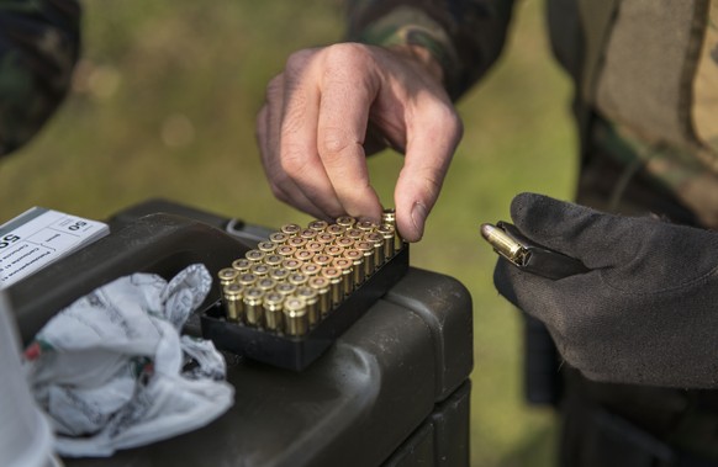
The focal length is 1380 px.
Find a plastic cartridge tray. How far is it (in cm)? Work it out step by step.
Position in the image: (315, 333)
Edges: (218, 348), (406, 269)
Size in pixels = sqrt((406 - 218)**2 + (348 - 269)**2) = 204 px
Actual size ~ 8.8 cm
Distance from the camera = focal length * actual size / size in pixels = 1380 * 8.8 / 204 = 59.5 cm
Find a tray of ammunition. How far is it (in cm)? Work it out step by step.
Position in the image: (305, 288)
Edges: (209, 338), (399, 237)
Size in pixels = sqrt((399 - 209)**2 + (338 - 237)**2) = 215 px
Actual size ~ 9.4 cm
Distance from the camera = focal length * actual size / size in pixels = 1380 * 9.4 / 215 = 60.3 cm
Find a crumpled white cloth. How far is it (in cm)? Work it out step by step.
Position in the image: (128, 365)
Edges: (45, 409), (210, 286)
Size in pixels = sqrt((210 - 45)**2 + (409 - 286)**2) = 206 px
Actual size ~ 8.3 cm
Distance from the camera = focal length * actual size / size in pixels = 1380 * 8.3 / 206 = 55.6 cm
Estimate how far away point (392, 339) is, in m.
0.607
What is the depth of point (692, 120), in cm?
85.7
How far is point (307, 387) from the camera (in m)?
0.588
